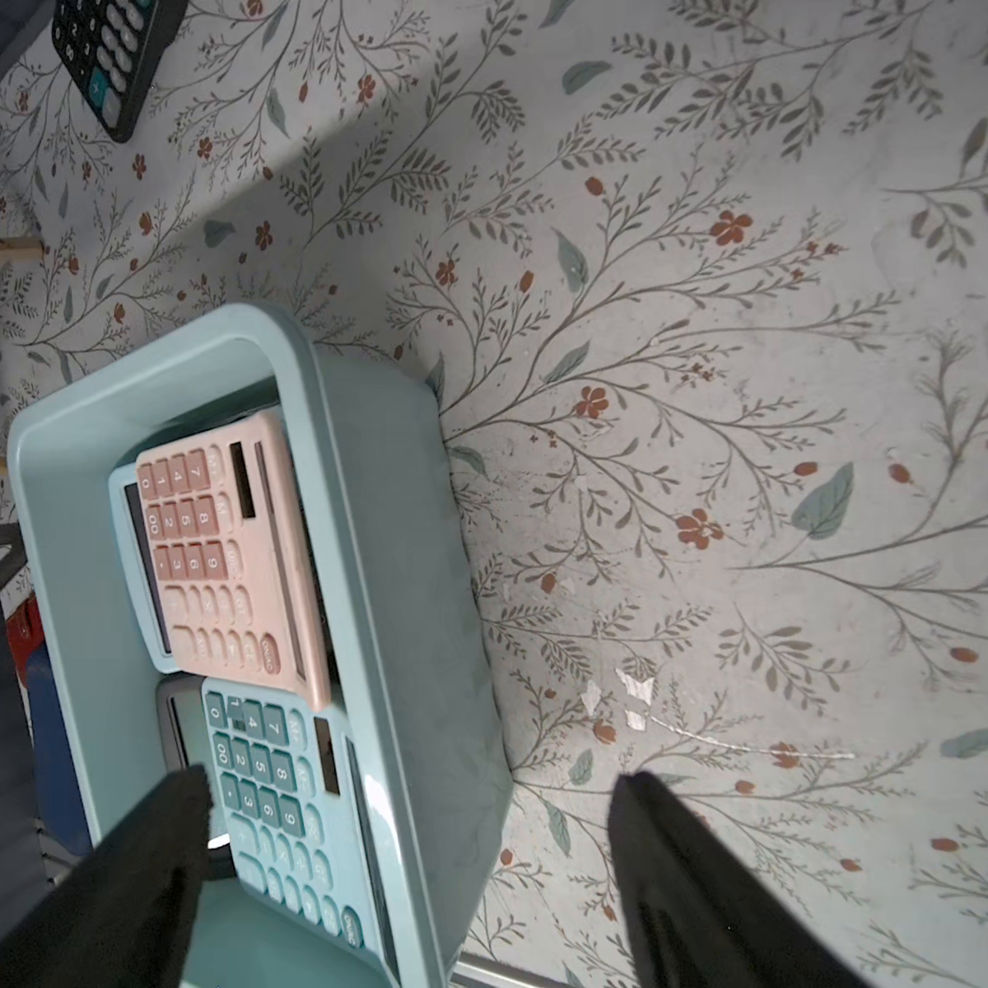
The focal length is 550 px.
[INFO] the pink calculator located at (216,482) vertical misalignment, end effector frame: 27 mm down
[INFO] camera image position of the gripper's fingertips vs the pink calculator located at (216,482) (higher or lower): Lower
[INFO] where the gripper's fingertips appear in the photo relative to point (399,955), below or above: Above
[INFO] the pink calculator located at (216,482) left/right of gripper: Left
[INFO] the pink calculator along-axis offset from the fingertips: 169 mm
